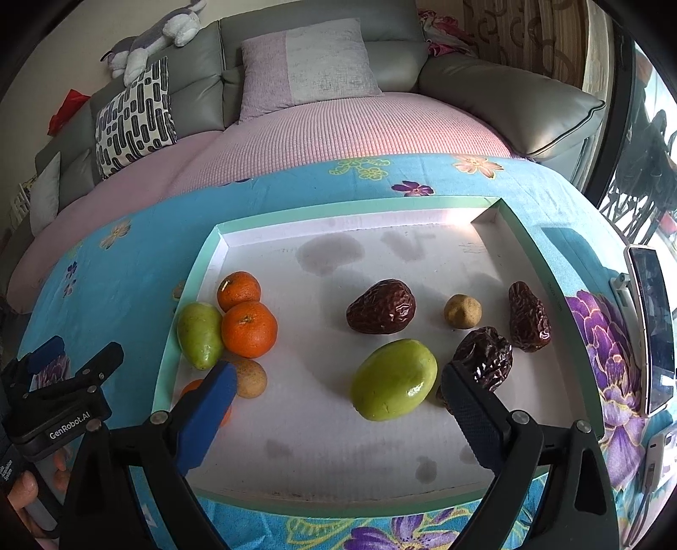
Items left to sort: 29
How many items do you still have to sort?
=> I still have 29 items to sort.
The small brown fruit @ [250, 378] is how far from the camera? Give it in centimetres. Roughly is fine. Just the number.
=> 15
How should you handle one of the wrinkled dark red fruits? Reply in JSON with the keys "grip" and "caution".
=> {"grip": "close the jaws gently around the middle of the fruit", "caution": "avoid squeezing hard, as the wrinkled skin could split or be crushed"}
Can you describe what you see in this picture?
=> Gripper jaws reach over a shallow white tray holding assorted fruit on a blue floral cloth, with a grey sofa and cushions behind it.
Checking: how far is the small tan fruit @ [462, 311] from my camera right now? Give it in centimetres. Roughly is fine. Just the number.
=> 16
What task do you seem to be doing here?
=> Sorting fruit in a tray
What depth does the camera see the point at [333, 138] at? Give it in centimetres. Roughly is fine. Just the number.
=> 40
